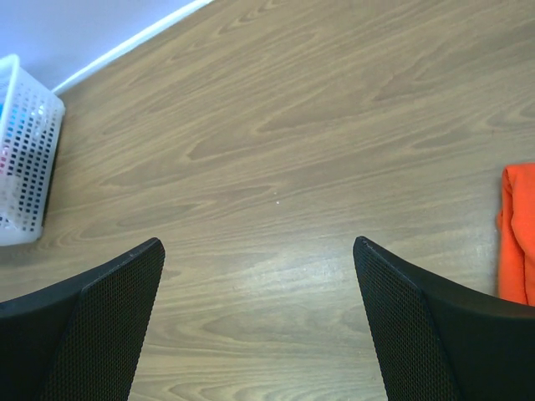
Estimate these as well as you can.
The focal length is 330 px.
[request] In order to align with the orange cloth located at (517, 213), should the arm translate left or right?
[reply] right
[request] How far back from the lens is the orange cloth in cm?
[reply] 21.8 centimetres
